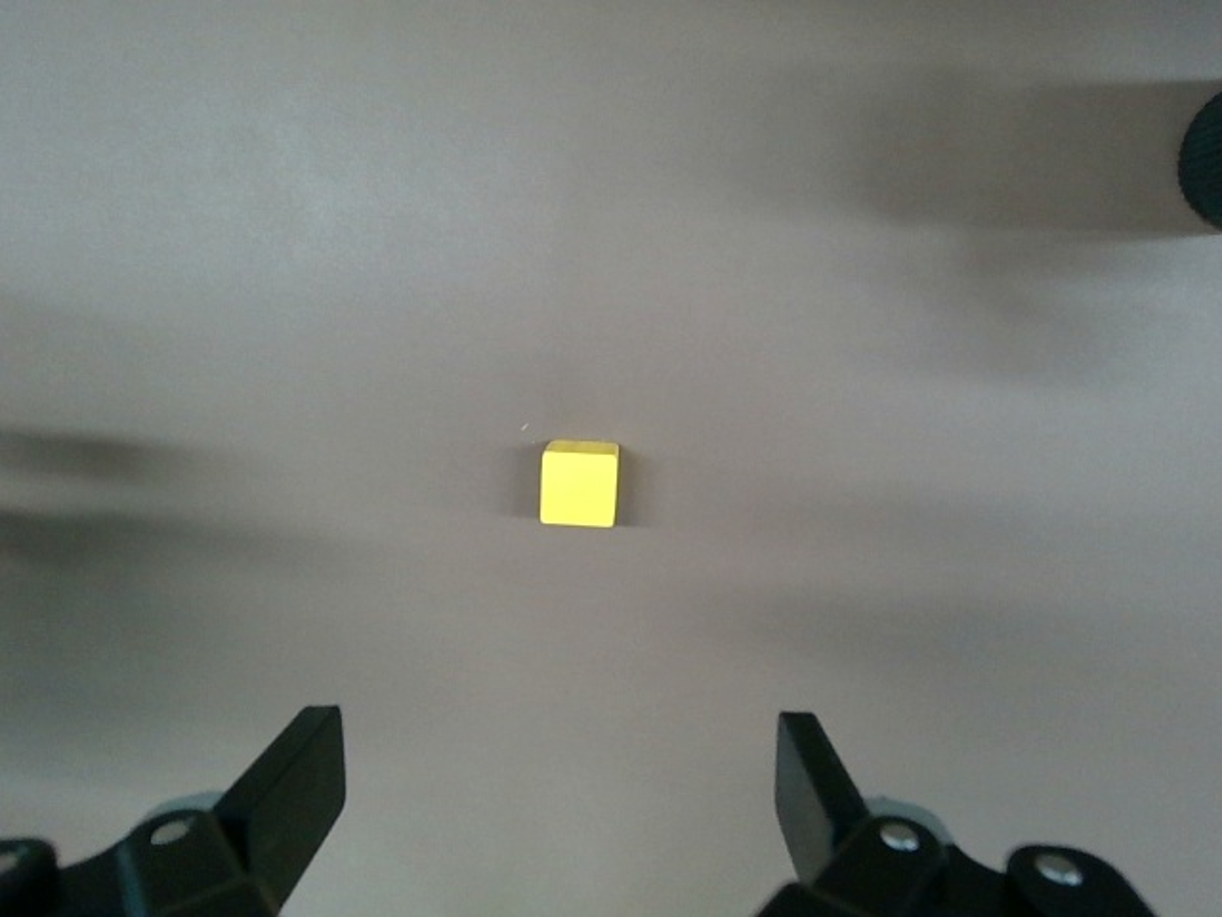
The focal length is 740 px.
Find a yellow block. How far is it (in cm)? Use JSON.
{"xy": [579, 484], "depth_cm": 48.7}
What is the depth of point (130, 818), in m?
0.61
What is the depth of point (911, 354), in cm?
51.2
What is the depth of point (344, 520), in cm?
55.1
